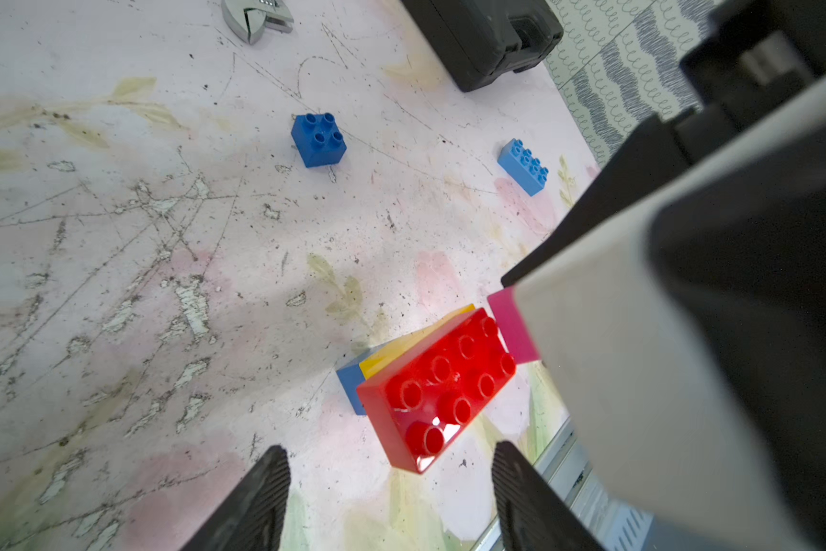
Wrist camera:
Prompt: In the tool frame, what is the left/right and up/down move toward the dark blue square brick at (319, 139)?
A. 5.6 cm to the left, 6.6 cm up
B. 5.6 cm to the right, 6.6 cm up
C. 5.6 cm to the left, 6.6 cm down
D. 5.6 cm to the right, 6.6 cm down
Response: A. 5.6 cm to the left, 6.6 cm up

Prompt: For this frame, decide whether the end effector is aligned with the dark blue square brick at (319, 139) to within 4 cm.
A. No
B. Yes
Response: A. No

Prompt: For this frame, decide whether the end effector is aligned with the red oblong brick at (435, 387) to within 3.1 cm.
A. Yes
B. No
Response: A. Yes

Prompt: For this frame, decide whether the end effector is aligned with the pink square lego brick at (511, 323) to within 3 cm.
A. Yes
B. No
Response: B. No

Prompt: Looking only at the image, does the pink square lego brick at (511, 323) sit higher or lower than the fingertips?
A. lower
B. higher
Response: B. higher

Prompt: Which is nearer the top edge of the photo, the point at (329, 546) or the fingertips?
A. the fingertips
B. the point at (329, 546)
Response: A. the fingertips

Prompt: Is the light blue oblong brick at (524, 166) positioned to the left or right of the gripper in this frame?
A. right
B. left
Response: A. right

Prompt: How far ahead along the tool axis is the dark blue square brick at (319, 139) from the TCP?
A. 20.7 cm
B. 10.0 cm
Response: A. 20.7 cm

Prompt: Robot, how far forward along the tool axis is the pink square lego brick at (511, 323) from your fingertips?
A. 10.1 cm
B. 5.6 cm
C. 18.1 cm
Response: B. 5.6 cm

